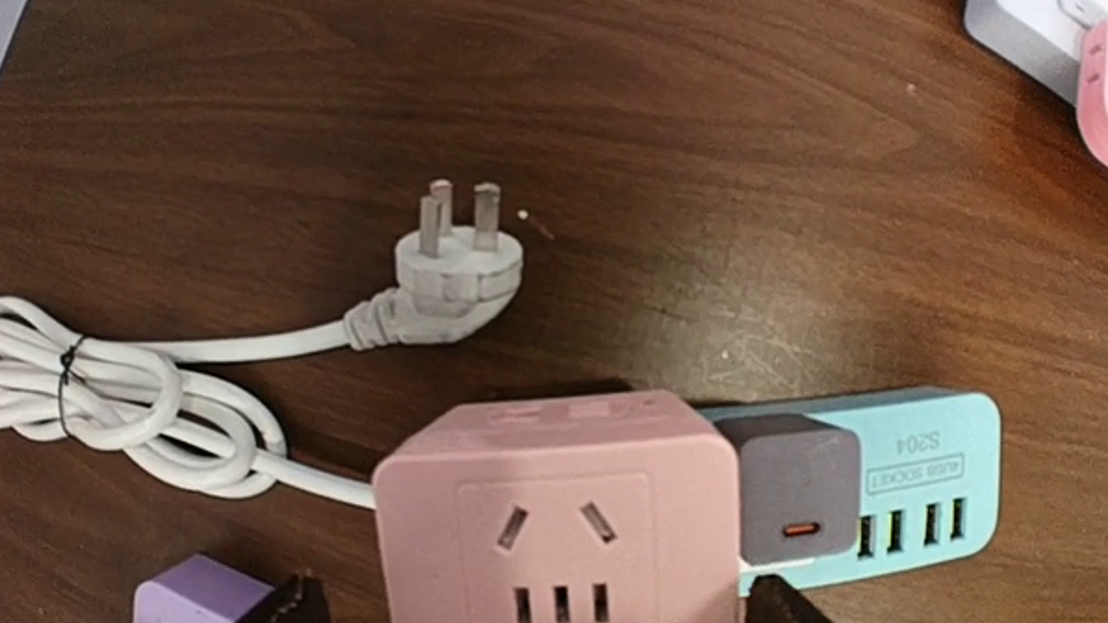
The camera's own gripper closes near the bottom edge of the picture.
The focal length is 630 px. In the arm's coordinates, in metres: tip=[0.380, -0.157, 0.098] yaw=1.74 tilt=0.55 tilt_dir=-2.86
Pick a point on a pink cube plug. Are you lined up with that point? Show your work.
Pink cube plug: at (561, 559)
Spot straight below the gripper: (537, 612)
Offset right in the picture: about 0.004 m
Offset up in the picture: about 0.011 m
Picture right, in the arm's axes = (cos(yaw), sin(yaw)) = (cos(1.74), sin(1.74)) = (-0.168, 0.986)
Picture up, in the arm's axes = (-sin(yaw), cos(yaw)) = (-0.986, -0.168)
Move = offset right * picture right + offset up * picture up = 0.004 * (-0.168, 0.986) + 0.011 * (-0.986, -0.168) = (-0.012, 0.002) m
Goal = tip + move = (0.380, -0.157) + (-0.012, 0.002) = (0.368, -0.155) m
Length of the move = sqrt((-0.012)^2 + 0.002^2) = 0.012 m
Lined up (within 0.02 m)? 0.012 < 0.02, so yes
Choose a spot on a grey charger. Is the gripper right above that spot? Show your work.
Grey charger: at (797, 490)
Spot straight below the gripper: (537, 612)
Offset right in the picture: about 0.052 m
Offset up in the picture: about 0.014 m
Picture right, in the arm's axes = (cos(yaw), sin(yaw)) = (cos(1.74), sin(1.74)) = (-0.168, 0.986)
Picture up, in the arm's axes = (-sin(yaw), cos(yaw)) = (-0.986, -0.168)
Move = offset right * picture right + offset up * picture up = 0.052 * (-0.168, 0.986) + 0.014 * (-0.986, -0.168) = (-0.023, 0.049) m
Goal = tip + move = (0.380, -0.157) + (-0.023, 0.049) = (0.357, -0.108) m
Length of the move = sqrt((-0.023)^2 + 0.049^2) = 0.054 m
Lined up (within 0.02 m)? 0.054 >= 0.02, so no
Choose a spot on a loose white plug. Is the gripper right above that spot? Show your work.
Loose white plug: at (455, 262)
Spot straight below the gripper: (537, 612)
Offset right in the picture: about -0.027 m
Offset up in the picture: about 0.068 m
Picture right, in the arm's axes = (cos(yaw), sin(yaw)) = (cos(1.74), sin(1.74)) = (-0.168, 0.986)
Picture up, in the arm's axes = (-sin(yaw), cos(yaw)) = (-0.986, -0.168)
Move = offset right * picture right + offset up * picture up = -0.027 * (-0.168, 0.986) + 0.068 * (-0.986, -0.168) = (-0.063, -0.038) m
Goal = tip + move = (0.380, -0.157) + (-0.063, -0.038) = (0.317, -0.195) m
Length of the move = sqrt((-0.063)^2 + (-0.038)^2) = 0.074 m
Lined up (within 0.02 m)? 0.074 >= 0.02, so no
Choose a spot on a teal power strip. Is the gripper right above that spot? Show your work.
Teal power strip: at (904, 483)
Spot straight below the gripper: (537, 612)
Offset right in the picture: about 0.097 m
Offset up in the picture: about 0.007 m
Picture right, in the arm's axes = (cos(yaw), sin(yaw)) = (cos(1.74), sin(1.74)) = (-0.168, 0.986)
Picture up, in the arm's axes = (-sin(yaw), cos(yaw)) = (-0.986, -0.168)
Move = offset right * picture right + offset up * picture up = 0.097 * (-0.168, 0.986) + 0.007 * (-0.986, -0.168) = (-0.023, 0.094) m
Goal = tip + move = (0.380, -0.157) + (-0.023, 0.094) = (0.357, -0.063) m
Length of the move = sqrt((-0.023)^2 + 0.094^2) = 0.097 m
Lined up (within 0.02 m)? 0.097 >= 0.02, so no
